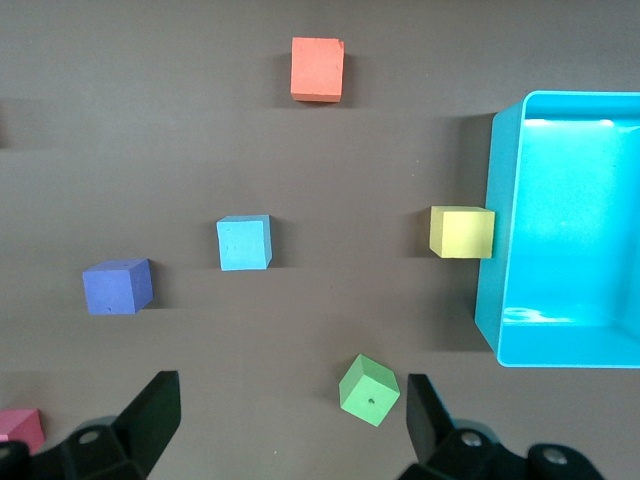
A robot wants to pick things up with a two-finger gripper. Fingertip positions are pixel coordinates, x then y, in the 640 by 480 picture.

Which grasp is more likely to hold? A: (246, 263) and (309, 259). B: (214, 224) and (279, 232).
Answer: B

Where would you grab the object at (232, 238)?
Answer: [[217, 241], [277, 240]]

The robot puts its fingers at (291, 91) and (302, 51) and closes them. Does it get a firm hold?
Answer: No

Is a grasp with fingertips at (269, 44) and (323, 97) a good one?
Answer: No

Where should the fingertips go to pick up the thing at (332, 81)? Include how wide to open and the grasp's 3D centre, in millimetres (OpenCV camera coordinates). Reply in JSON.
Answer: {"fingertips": [[285, 71], [349, 75]], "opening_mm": 78, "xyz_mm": [-6, -206, 471]}

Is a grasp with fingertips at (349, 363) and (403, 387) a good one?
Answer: Yes

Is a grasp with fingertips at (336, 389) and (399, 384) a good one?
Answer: Yes

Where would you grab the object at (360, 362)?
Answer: [[338, 397], [398, 379]]

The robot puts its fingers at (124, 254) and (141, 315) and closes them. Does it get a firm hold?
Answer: Yes

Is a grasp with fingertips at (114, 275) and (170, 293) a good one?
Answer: No

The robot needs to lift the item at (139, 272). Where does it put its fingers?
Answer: [[104, 257], [141, 312]]

